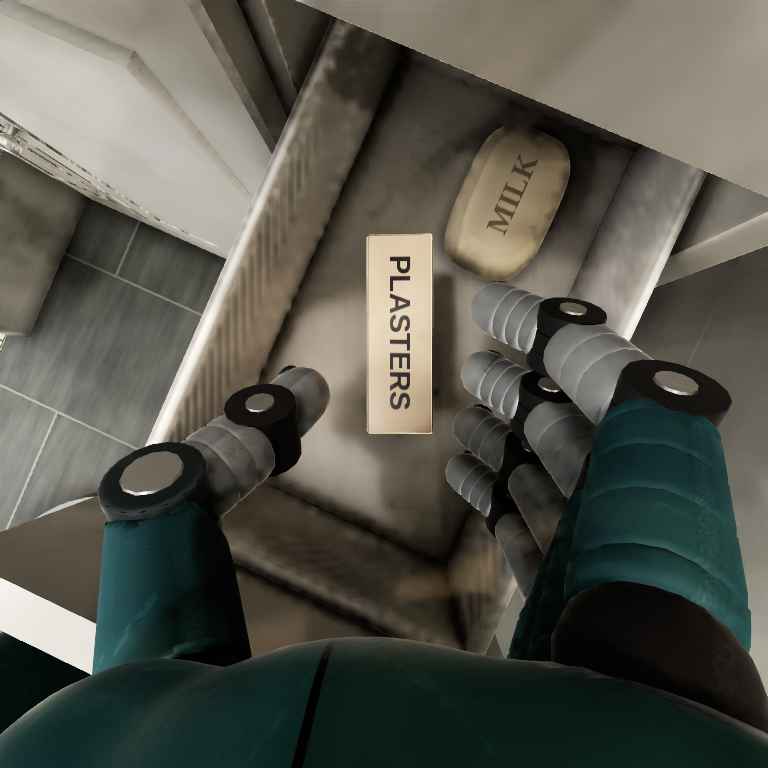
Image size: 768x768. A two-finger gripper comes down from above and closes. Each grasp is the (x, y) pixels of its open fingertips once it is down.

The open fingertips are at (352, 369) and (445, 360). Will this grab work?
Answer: Yes

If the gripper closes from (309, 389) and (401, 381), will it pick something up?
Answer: No

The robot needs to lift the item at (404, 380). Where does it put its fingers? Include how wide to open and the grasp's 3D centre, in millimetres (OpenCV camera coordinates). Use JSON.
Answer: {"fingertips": [[347, 341], [451, 341]], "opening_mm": 46, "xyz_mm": [7, -19, 184]}

